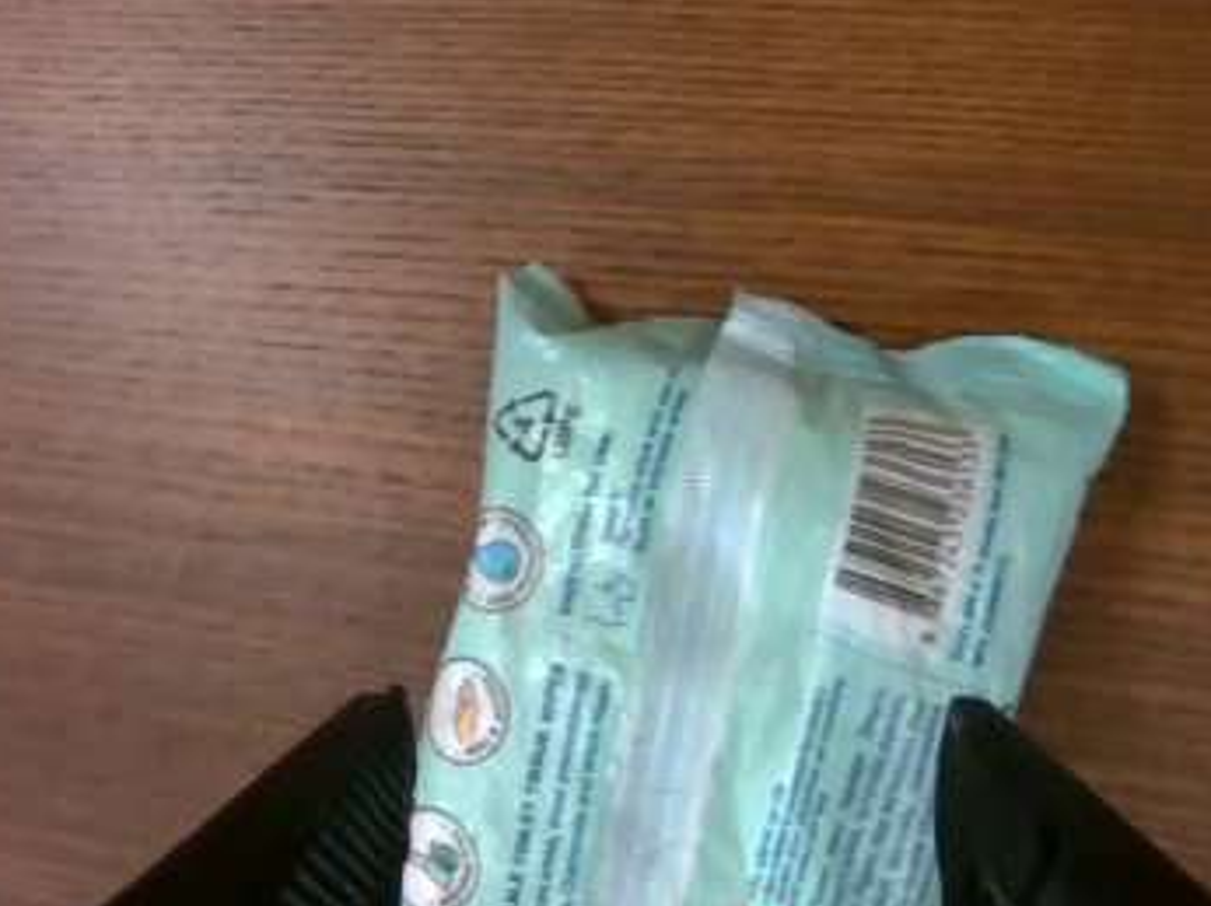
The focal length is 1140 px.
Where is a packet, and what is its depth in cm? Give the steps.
Position in the image: (771, 540)
Edge pixels: (459, 610), (1013, 698)
Size in pixels = √((1013 - 459)² + (698 - 610)²) = 561 px
Physical size ≈ 6.7 cm
Depth = focal length × physical size / size in pixels = 1140 × 6.7 / 561 = 13.6 cm
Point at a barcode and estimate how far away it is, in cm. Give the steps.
Position in the image: (911, 487)
Edge pixels: (890, 613), (929, 421)
Size in pixels = √((929 - 890)² + (613 - 421)²) = 196 px
Physical size ≈ 2.3 cm
Depth = focal length × physical size / size in pixels = 1140 × 2.3 / 196 = 13.4 cm
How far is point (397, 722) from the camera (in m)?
0.092
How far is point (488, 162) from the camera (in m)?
0.178
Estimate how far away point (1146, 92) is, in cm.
16.0
